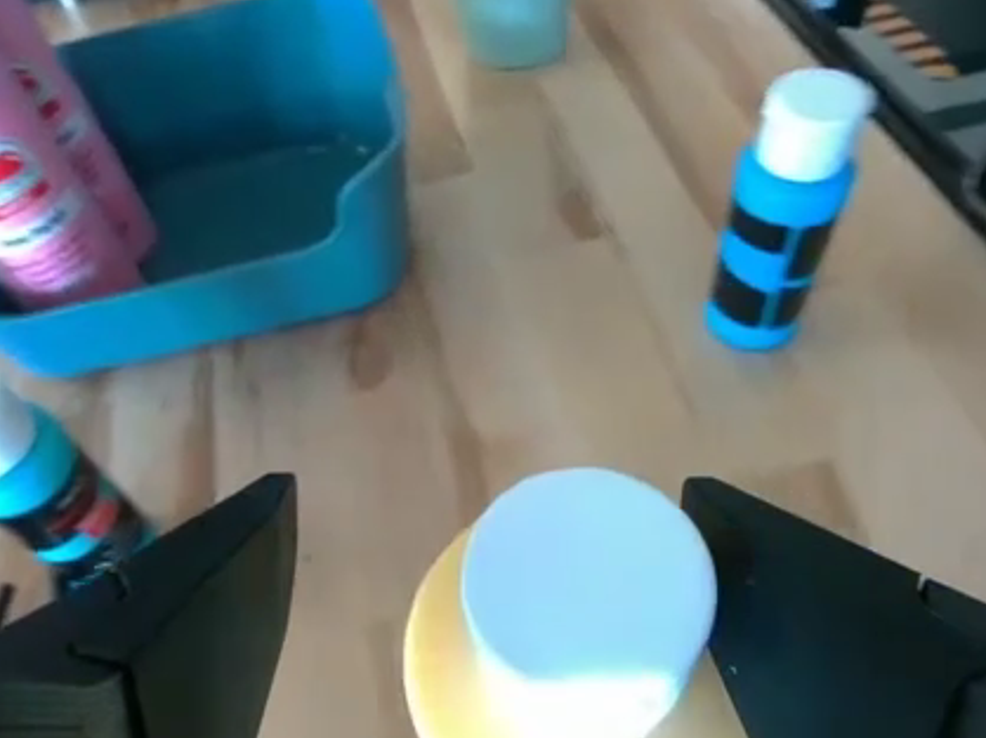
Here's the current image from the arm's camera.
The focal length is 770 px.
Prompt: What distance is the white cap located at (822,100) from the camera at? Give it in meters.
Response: About 0.214 m.

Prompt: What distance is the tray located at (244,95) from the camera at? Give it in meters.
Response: About 0.368 m.

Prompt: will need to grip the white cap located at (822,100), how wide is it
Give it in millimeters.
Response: About 27 mm.

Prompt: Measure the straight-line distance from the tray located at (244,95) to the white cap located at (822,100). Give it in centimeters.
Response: About 25.8 cm.

